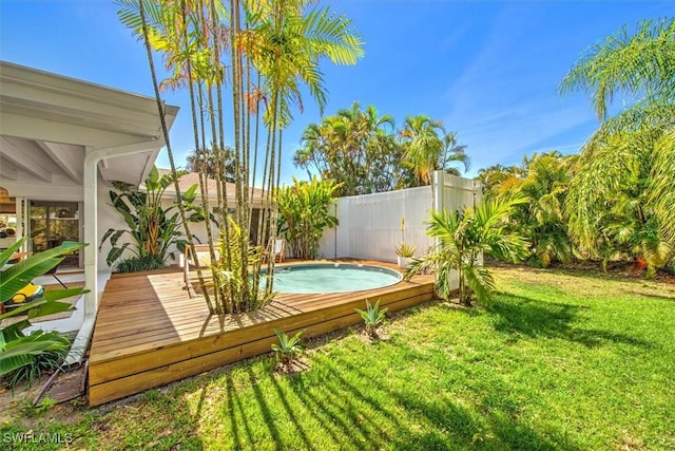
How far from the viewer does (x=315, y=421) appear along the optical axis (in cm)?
263

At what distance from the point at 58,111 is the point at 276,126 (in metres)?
2.91

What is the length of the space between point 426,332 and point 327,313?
1.68m

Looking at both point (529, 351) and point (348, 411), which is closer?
point (348, 411)

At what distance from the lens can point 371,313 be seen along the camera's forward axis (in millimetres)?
4645

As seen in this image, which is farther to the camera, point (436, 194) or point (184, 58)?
point (436, 194)

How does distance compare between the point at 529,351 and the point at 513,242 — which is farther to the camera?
the point at 513,242

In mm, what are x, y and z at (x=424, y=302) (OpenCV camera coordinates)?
(1947, 1723, 6445)

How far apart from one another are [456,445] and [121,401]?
325 cm

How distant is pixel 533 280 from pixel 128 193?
13229 millimetres

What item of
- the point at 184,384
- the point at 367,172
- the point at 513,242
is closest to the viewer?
the point at 184,384

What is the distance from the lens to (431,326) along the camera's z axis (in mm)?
5039

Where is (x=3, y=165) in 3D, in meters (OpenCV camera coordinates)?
(-8.51, -1.53, 7.34)

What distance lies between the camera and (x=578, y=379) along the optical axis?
11.1 ft

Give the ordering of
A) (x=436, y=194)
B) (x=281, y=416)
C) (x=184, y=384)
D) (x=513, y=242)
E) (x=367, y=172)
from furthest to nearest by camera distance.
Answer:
1. (x=367, y=172)
2. (x=436, y=194)
3. (x=513, y=242)
4. (x=184, y=384)
5. (x=281, y=416)

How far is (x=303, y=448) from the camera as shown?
2.32m

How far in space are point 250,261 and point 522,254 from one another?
4964 millimetres

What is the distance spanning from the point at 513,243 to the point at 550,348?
1.96 m

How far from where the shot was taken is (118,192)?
32.5 ft

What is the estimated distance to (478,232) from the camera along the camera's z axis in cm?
586

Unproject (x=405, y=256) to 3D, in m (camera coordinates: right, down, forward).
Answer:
(2.18, 0.98, 9.22)

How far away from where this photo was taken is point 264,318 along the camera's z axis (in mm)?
4230

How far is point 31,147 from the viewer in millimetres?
5910
